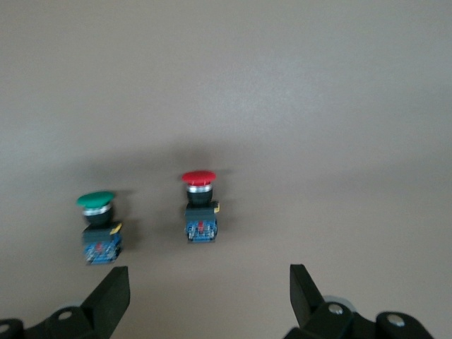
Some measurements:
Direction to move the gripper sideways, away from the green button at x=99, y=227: right.
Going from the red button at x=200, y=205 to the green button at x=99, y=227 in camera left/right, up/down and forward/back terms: 0.117 m left, 0.026 m down and 0.000 m back.
